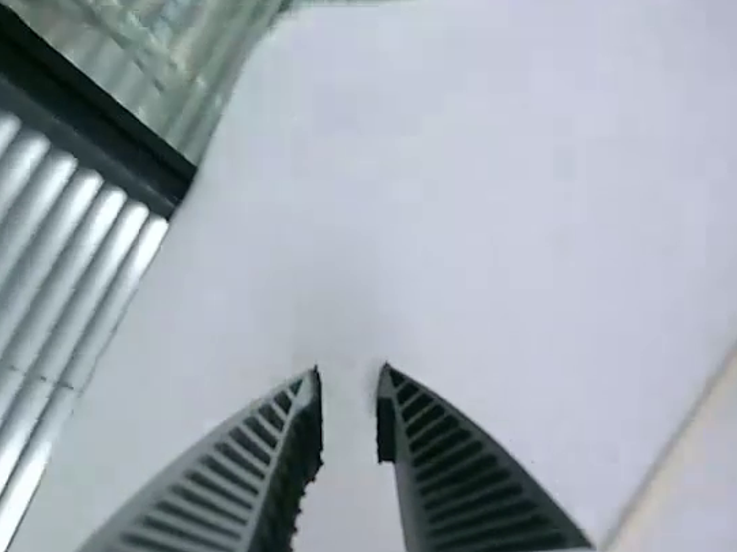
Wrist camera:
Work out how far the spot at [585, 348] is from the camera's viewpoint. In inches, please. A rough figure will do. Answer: 11
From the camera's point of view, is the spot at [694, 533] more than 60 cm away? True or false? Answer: false
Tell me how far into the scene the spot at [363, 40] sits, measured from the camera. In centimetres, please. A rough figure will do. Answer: 44
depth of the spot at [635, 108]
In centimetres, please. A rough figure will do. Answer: 31
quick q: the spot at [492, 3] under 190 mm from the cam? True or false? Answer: false
